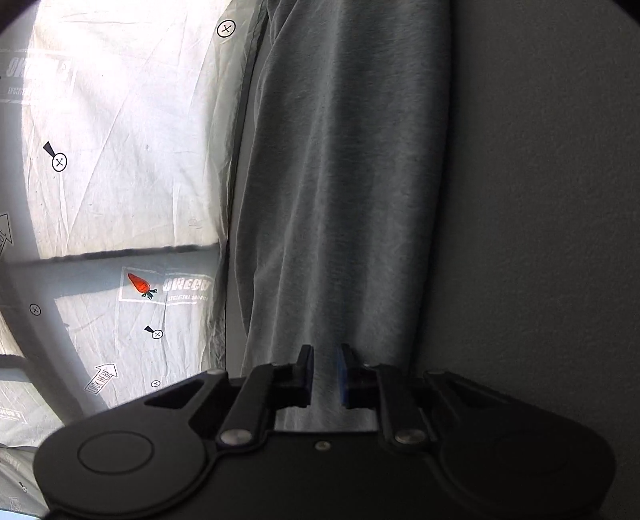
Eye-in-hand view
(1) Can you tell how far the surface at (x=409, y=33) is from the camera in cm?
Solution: 9.1
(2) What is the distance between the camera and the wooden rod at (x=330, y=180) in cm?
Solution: Not in this picture
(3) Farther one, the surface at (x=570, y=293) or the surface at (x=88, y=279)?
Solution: surface at (x=88, y=279)
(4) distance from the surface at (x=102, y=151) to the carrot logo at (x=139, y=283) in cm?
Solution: 24.9
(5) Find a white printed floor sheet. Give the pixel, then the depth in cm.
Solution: (x=132, y=132), 31.4 cm
